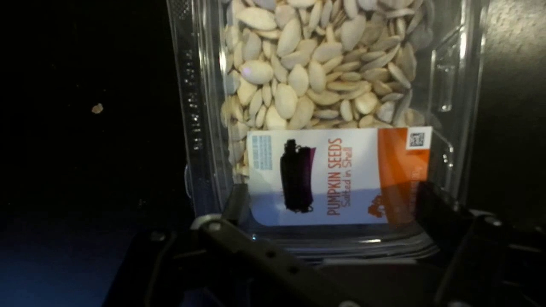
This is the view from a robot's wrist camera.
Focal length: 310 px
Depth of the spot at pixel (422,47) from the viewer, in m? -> 0.186 m.
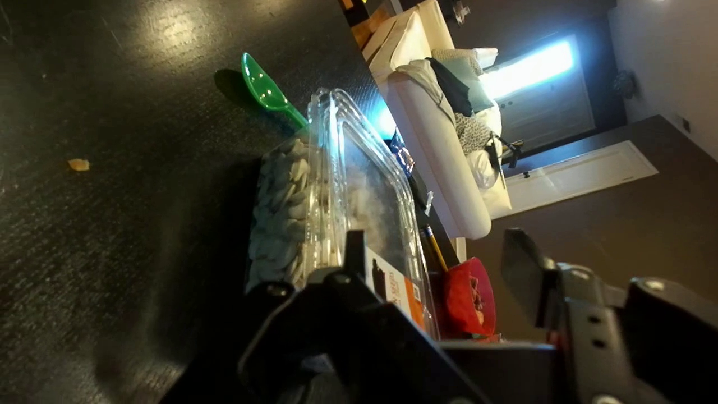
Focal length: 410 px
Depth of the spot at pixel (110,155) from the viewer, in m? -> 0.187 m.
